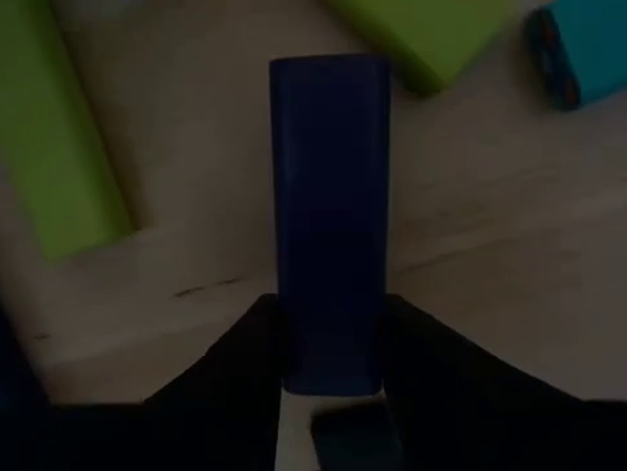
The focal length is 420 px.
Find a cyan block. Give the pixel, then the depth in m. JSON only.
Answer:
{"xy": [615, 52], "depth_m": 0.101}

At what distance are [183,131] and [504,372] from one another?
0.10 meters

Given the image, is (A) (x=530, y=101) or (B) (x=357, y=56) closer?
(B) (x=357, y=56)

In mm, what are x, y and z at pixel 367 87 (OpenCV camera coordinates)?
(11, -29, 85)

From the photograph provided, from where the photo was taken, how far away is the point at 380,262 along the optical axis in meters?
0.09

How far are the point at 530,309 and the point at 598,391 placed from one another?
0.04 metres

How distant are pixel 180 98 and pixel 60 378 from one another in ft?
0.36

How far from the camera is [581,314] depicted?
131mm

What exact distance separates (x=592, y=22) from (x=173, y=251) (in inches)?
4.98

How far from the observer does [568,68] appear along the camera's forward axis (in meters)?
0.10

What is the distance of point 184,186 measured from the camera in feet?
0.42

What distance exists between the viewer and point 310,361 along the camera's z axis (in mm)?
96

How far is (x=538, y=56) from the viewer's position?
0.367ft

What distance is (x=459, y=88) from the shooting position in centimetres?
11.9

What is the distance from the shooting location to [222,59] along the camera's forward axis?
0.12 metres

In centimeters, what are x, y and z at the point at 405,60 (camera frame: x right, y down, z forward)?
(2.3, -4.4, 10.9)

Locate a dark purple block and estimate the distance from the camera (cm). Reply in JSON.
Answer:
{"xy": [327, 208], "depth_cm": 8.9}

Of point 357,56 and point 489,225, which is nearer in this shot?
point 357,56

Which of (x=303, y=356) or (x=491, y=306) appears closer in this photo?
(x=303, y=356)
